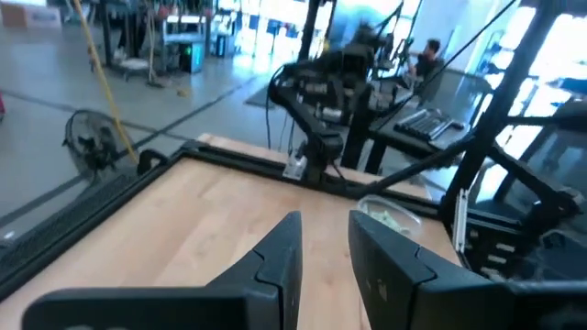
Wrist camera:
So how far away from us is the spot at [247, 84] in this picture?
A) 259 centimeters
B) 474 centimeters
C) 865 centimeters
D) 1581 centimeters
B)
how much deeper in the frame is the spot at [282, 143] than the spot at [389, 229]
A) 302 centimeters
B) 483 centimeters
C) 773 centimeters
A)
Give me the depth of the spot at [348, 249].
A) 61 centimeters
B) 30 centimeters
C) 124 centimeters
A)
